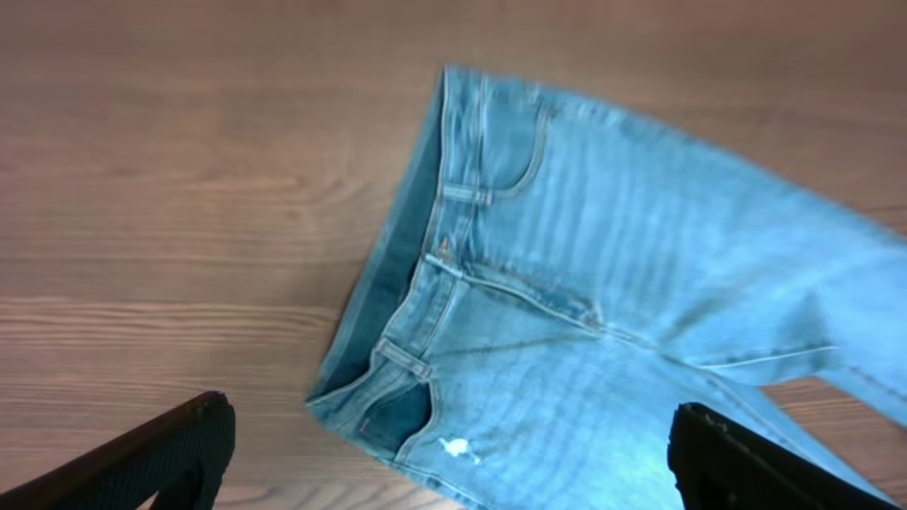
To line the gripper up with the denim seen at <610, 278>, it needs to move 0.155 m right.
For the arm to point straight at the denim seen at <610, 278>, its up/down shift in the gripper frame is 0.151 m down.
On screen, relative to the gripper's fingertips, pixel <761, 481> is lower.
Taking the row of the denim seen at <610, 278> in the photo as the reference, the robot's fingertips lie below it.
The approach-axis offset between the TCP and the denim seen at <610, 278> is 0.334 m.
